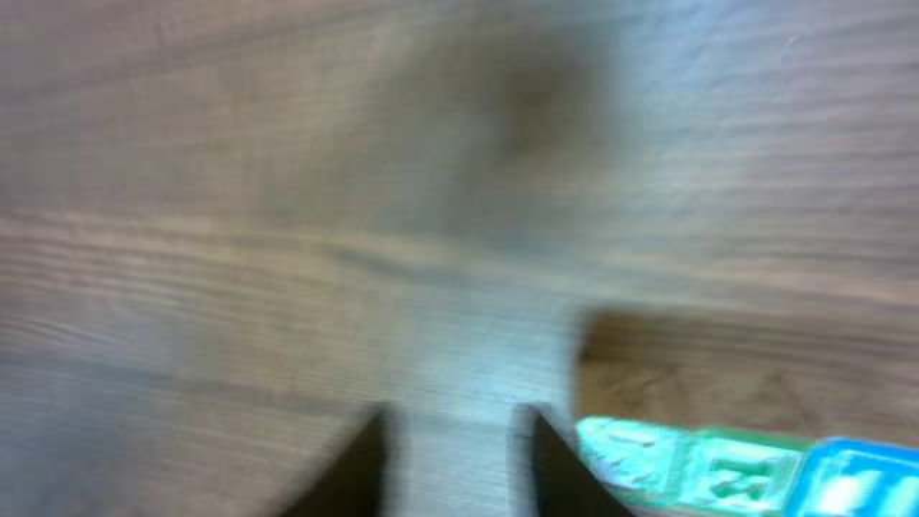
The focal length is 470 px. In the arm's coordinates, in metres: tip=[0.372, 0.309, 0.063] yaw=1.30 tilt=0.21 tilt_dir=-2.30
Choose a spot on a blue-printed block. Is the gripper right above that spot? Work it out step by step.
Blue-printed block: at (859, 474)
Going straight down, the gripper lands at: (493, 292)
Gap right in the image ≈ 0.100 m
Gap up in the image ≈ -0.028 m
Image right, in the arm's axes = (cos(yaw), sin(yaw)) = (cos(1.30), sin(1.30)) = (0.267, 0.964)
Image up, in the arm's axes = (-sin(yaw), cos(yaw)) = (-0.964, 0.267)
Move = gap right * image right + gap up * image up = 0.100 * (0.267, 0.964) + (-0.028) * (-0.964, 0.267) = (0.054, 0.089) m
Goal = tip + move = (0.372, 0.309) + (0.054, 0.089) = (0.426, 0.398) m
Length of the move = sqrt(0.054^2 + 0.089^2) = 0.104 m
Lined up (within 0.02 m)? 0.104 >= 0.02, so no
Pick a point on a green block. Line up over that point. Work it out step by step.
Green block: at (744, 464)
Going straight down, the gripper lands at: (493, 292)
Gap right in the image ≈ 0.074 m
Gap up in the image ≈ -0.031 m
Image right, in the arm's axes = (cos(yaw), sin(yaw)) = (cos(1.30), sin(1.30)) = (0.267, 0.964)
Image up, in the arm's axes = (-sin(yaw), cos(yaw)) = (-0.964, 0.267)
Move = gap right * image right + gap up * image up = 0.074 * (0.267, 0.964) + (-0.031) * (-0.964, 0.267) = (0.050, 0.063) m
Goal = tip + move = (0.372, 0.309) + (0.050, 0.063) = (0.422, 0.372) m
Length of the move = sqrt(0.050^2 + 0.063^2) = 0.080 m
Lined up already (within 0.02 m)? 0.080 >= 0.02, so no
